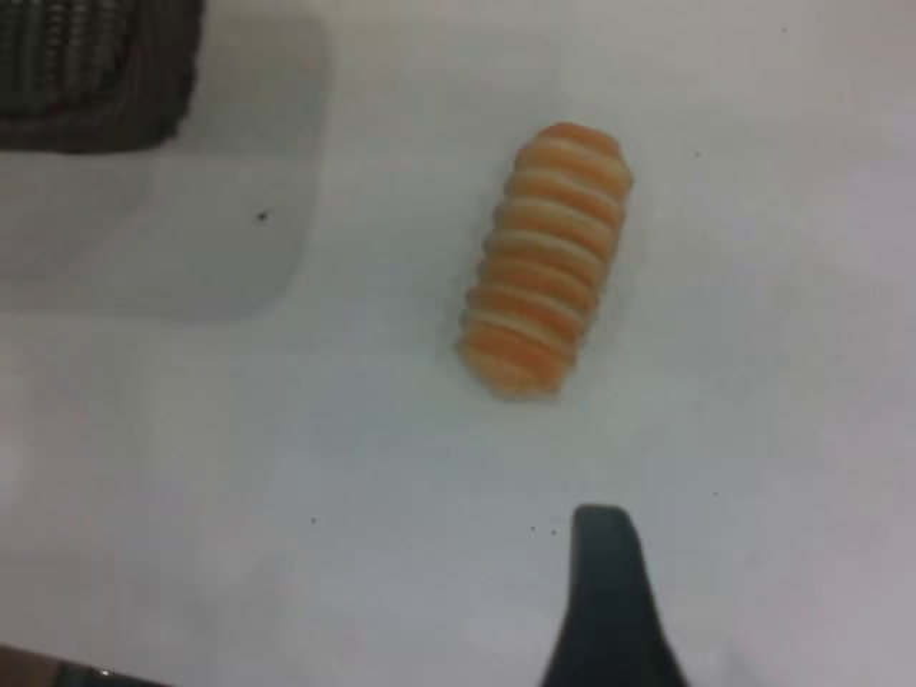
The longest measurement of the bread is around 0.14 m.
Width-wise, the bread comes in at 0.06 m.
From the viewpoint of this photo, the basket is 0.47 m away.
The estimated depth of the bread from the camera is 0.42 m.
